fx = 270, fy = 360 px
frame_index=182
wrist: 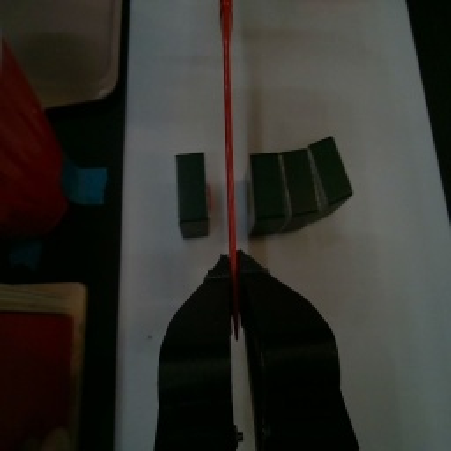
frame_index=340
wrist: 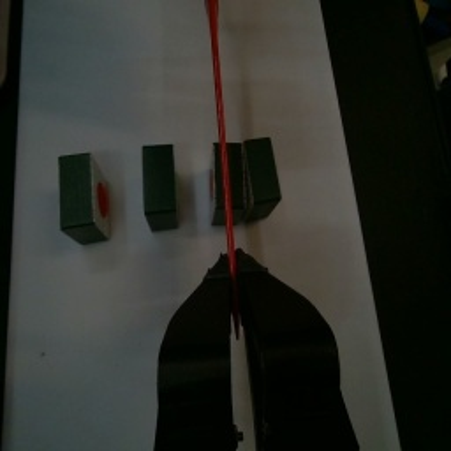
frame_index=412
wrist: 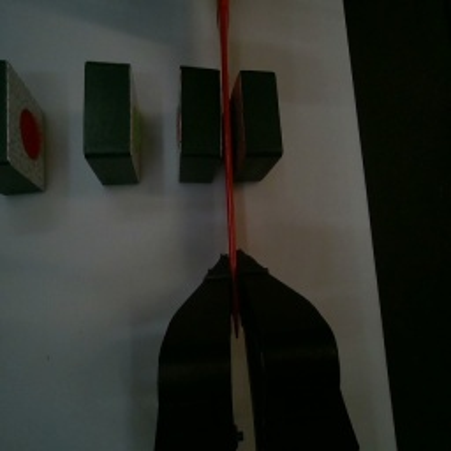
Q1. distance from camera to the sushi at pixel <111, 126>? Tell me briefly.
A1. About 4.6in.

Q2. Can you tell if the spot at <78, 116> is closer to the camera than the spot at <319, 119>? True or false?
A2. true

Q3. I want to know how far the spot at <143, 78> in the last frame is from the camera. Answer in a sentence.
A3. The depth is 6.2in.

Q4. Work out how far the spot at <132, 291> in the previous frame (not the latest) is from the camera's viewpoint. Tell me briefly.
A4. Estimated at 7.4in.

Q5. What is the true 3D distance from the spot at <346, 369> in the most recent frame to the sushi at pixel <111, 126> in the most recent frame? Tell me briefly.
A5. Straight line: 6.3in.

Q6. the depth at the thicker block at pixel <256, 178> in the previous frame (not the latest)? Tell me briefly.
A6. 6.6in, roughly.

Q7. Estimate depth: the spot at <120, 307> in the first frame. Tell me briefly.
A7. 7.6in or so.

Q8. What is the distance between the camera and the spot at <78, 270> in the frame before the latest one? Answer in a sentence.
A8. Its depth is about 7.3in.

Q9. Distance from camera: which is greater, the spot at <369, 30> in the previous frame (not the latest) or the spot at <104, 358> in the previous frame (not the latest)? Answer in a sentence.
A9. The spot at <369, 30> in the previous frame (not the latest) is the farther one.

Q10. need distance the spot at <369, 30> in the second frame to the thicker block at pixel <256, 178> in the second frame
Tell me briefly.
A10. Straight line: 6.9in.

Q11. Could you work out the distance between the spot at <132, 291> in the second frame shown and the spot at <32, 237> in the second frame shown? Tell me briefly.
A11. Roughly 3.0in in a straight line.

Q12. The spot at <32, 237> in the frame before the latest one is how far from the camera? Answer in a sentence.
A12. The camera is 7.3in from the spot at <32, 237> in the frame before the latest one.

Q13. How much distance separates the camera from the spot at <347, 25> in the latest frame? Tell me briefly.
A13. About 7.2in.

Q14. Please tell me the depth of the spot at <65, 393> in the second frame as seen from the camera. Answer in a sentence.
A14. Its depth is about 6.8in.

